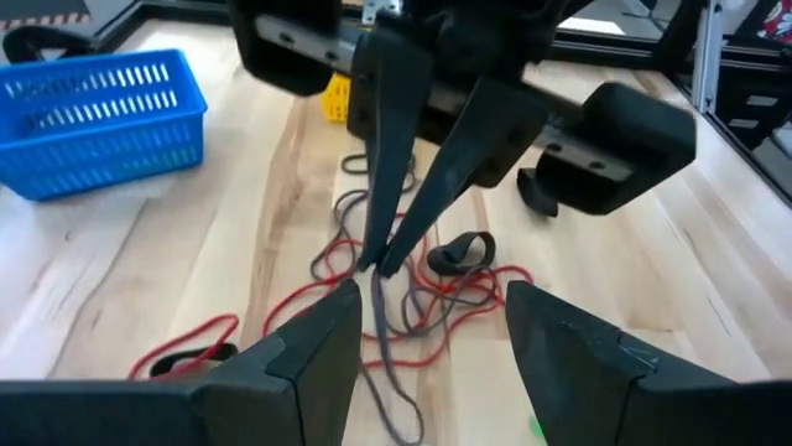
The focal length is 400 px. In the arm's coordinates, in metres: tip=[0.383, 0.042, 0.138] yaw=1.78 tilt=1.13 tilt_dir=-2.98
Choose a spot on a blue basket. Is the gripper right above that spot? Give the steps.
Blue basket: pixel (103, 112)
Going straight down, the gripper lands: below the picture
Gap right in the picture ≈ -0.270 m
Gap up in the picture ≈ 0.262 m
Picture right, in the arm's axes = (cos(yaw), sin(yaw)) = (cos(1.78), sin(1.78)) = (-0.208, 0.978)
Picture up, in the arm's axes = (-sin(yaw), cos(yaw)) = (-0.978, -0.208)
Move = gap right × picture right + gap up × picture up = -0.270 × (-0.208, 0.978) + 0.262 × (-0.978, -0.208) = (-0.200, -0.319) m
Target = tip + move = (0.383, 0.042) + (-0.200, -0.319) = (0.183, -0.277) m
Length of the move = √((-0.200)² + (-0.319)²) = 0.377 m
Lined up (within 0.02 m)? 0.377 ≥ 0.02, so no
